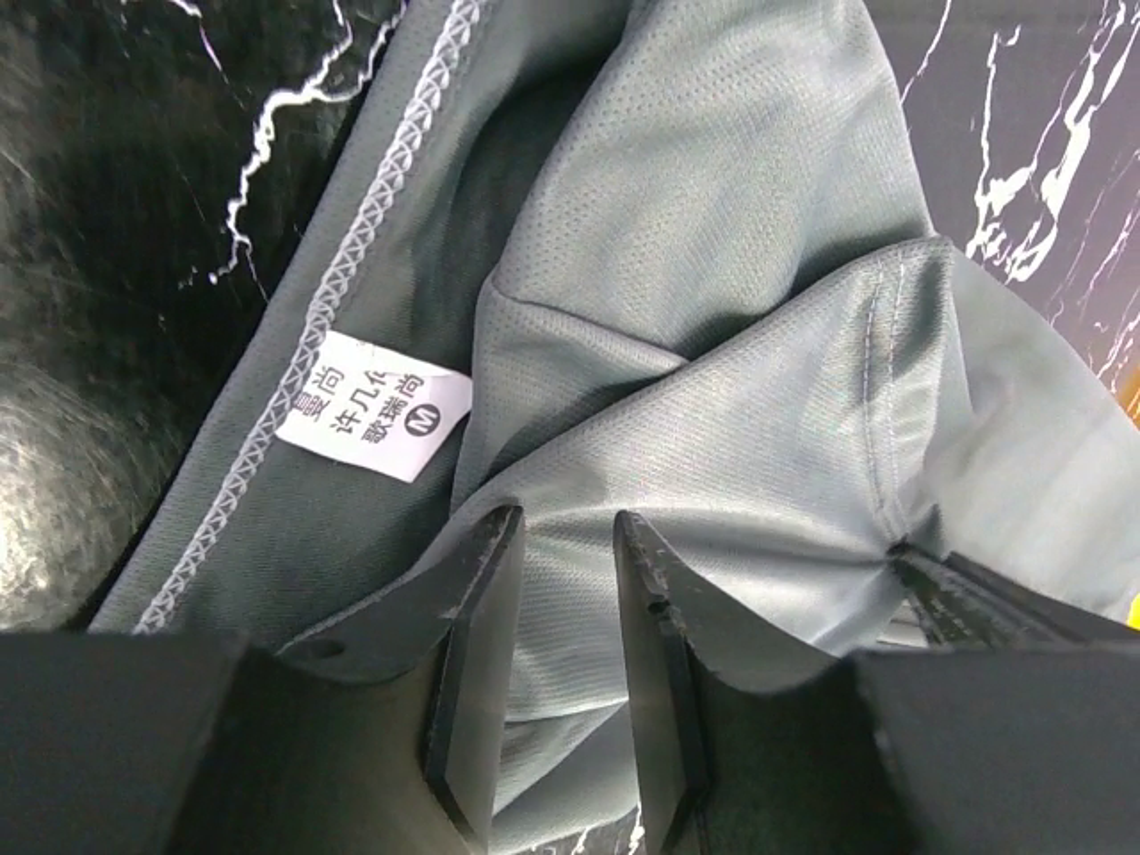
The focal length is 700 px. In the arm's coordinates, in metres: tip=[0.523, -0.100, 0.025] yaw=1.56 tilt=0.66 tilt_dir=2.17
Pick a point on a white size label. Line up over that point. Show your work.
White size label: pixel (374, 405)
Where the gripper would land: (559, 520)
Error right in the image ≈ -0.034 m
Error up in the image ≈ 0.034 m
Image right, in the arm's axes = (cos(yaw), sin(yaw)) = (cos(1.56), sin(1.56)) = (0.011, 1.000)
Image up, in the arm's axes = (-sin(yaw), cos(yaw)) = (-1.000, 0.011)
Move = error right * image right + error up * image up = -0.034 * (0.011, 1.000) + 0.034 * (-1.000, 0.011) = (-0.034, -0.034) m
New position = tip + move = (0.523, -0.100) + (-0.034, -0.034) = (0.489, -0.134) m
Length of the move = sqrt((-0.034)^2 + (-0.034)^2) = 0.048 m
Already lined up (within 0.02 m)? 0.048 >= 0.02, so no
